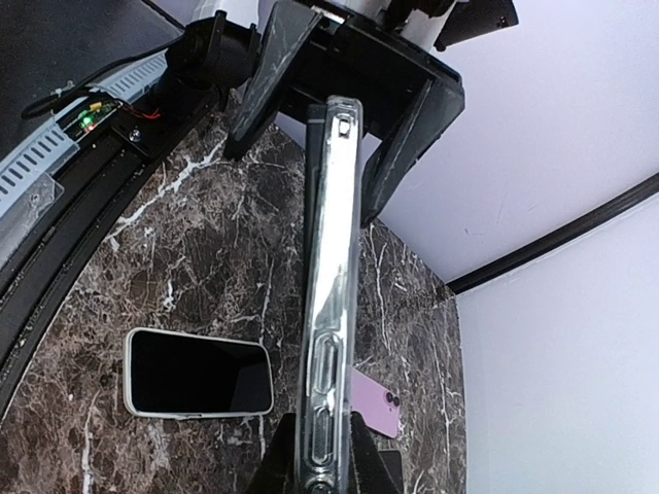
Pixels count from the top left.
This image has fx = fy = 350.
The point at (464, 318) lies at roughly 82.3 cm from the camera.
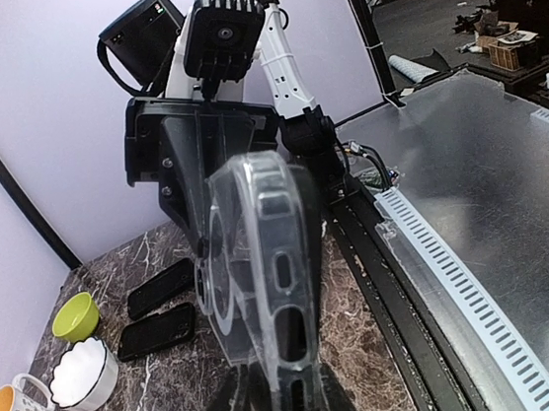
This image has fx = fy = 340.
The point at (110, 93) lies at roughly 70.4 cm from the camera.
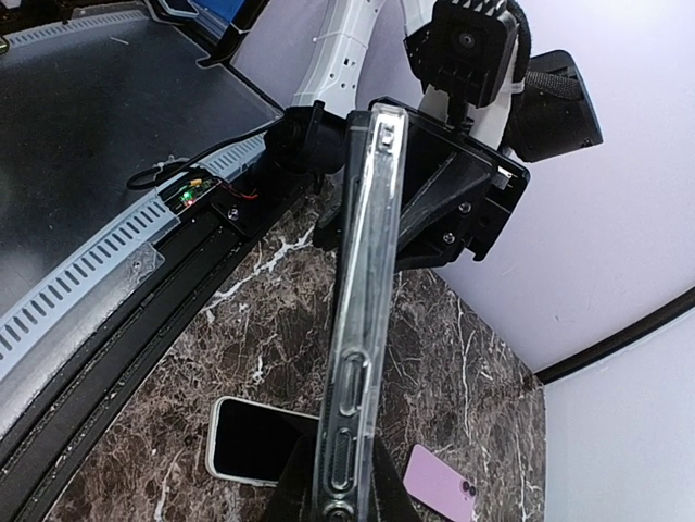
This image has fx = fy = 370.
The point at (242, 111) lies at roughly 56.7 cm from the camera.
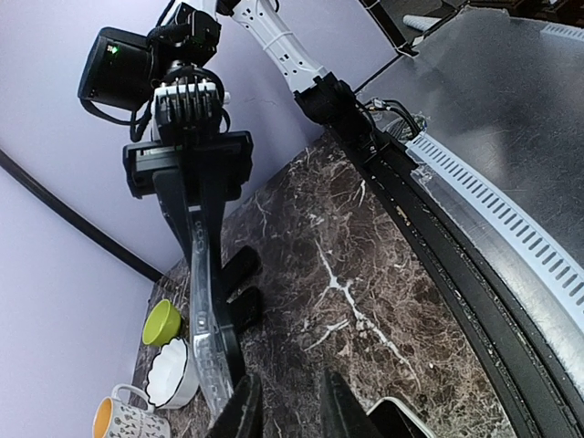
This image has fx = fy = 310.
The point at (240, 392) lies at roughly 7.7 cm from the camera.
